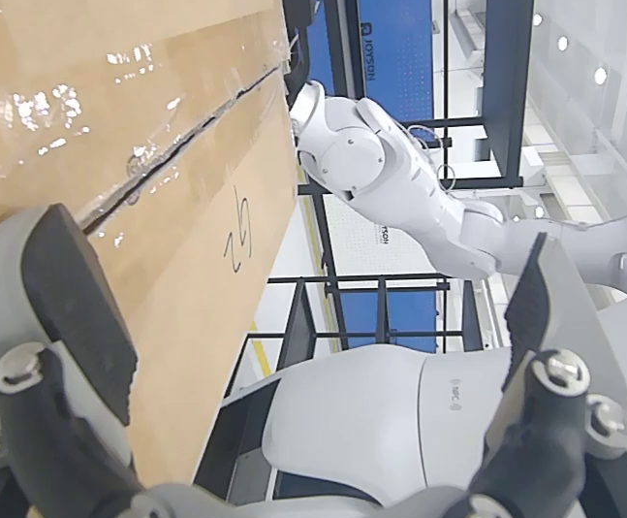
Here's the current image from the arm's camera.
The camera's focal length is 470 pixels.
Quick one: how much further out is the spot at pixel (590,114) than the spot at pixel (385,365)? 14.5 ft
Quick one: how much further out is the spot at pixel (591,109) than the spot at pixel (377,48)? 6.7 ft
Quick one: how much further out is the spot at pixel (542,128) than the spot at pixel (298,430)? 16.0 ft
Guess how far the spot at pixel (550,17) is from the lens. 17.0 ft
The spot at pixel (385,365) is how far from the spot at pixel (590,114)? 18.5 ft
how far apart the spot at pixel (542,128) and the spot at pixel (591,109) 1.9 ft
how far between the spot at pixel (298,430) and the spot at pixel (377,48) 9.4 ft
